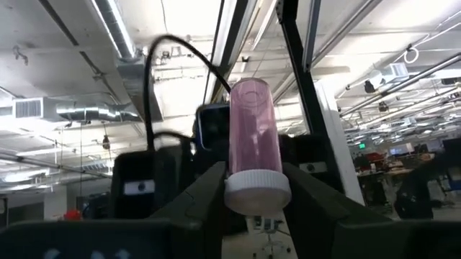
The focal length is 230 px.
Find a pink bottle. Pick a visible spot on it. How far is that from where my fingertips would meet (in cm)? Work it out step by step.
Where the fingertips would meet: at (254, 172), depth ≈ 11.0 cm
Pink bottle: at (258, 191), depth ≈ 8.2 cm
Forward = object depth − fingertip depth = 8.2 − 11.0 = -2.8 cm
Right of the fingertips ≈ -0.1 cm
Down from the fingertips ≈ 0.2 cm
Distance = √(forward² + right² + down²) = √((-2.8)² + (-0.1)² + 0.2²) = 2.8 cm
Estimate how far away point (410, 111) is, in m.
4.889
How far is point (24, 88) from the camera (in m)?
2.772
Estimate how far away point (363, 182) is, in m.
5.082
